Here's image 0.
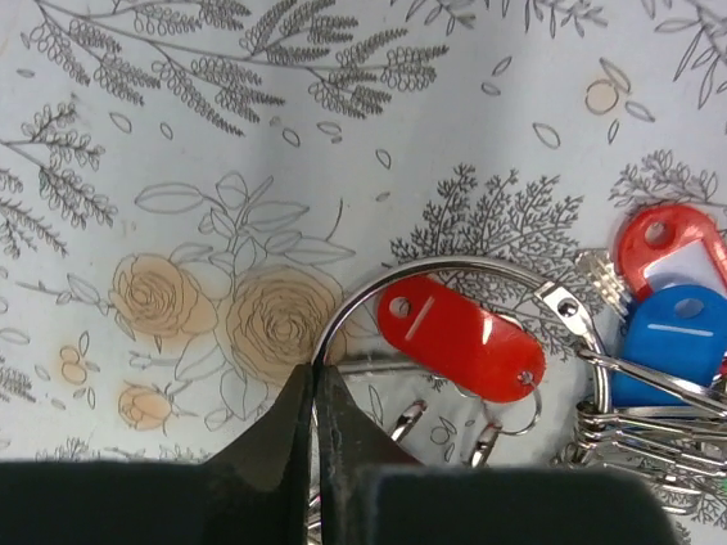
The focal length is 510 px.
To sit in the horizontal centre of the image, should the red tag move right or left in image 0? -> Left
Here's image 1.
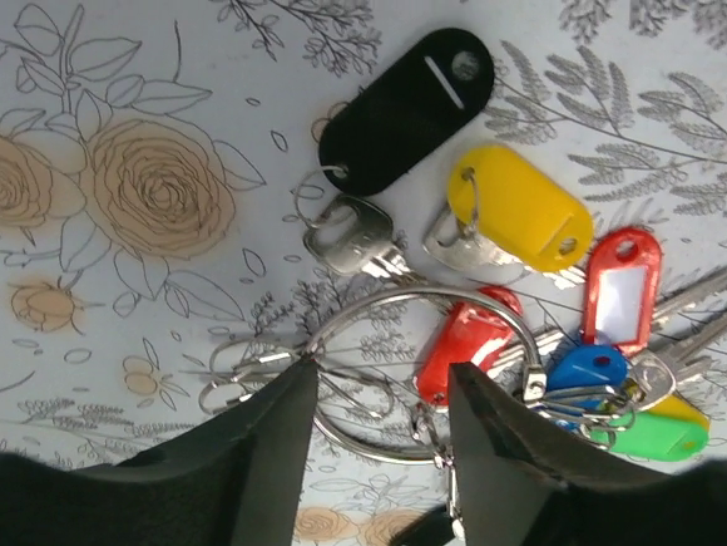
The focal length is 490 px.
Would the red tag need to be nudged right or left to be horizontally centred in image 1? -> Left
